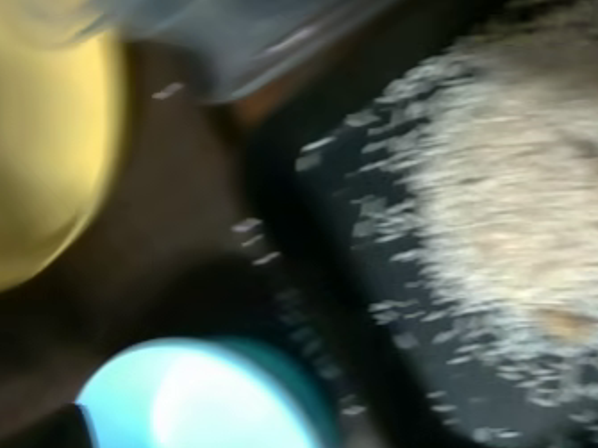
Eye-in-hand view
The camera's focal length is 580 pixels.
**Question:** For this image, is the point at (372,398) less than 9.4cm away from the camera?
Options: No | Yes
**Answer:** No

